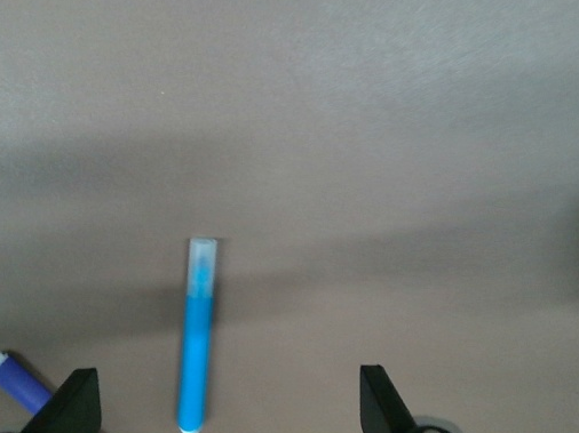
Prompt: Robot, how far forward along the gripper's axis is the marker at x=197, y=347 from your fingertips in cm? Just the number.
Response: 10.7

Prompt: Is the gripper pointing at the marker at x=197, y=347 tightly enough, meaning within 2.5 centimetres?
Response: No

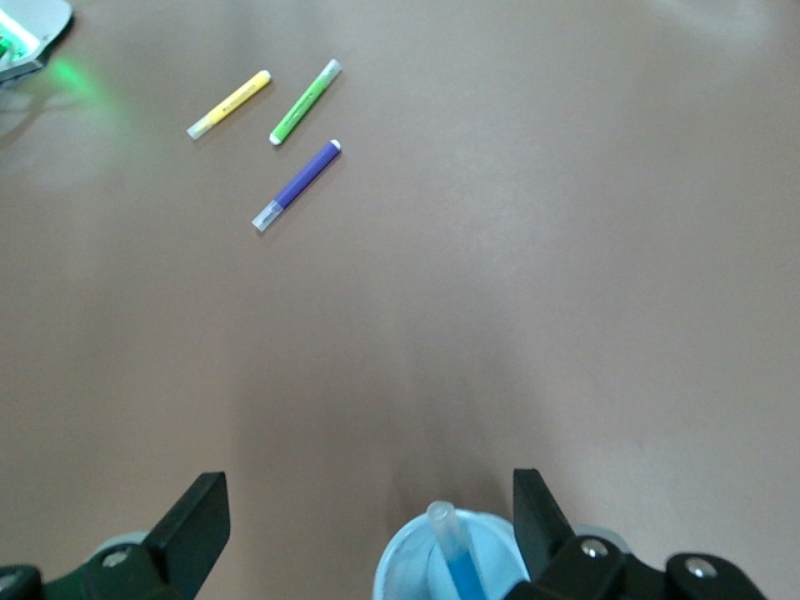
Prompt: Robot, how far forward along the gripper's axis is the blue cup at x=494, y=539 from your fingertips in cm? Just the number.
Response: 9.4

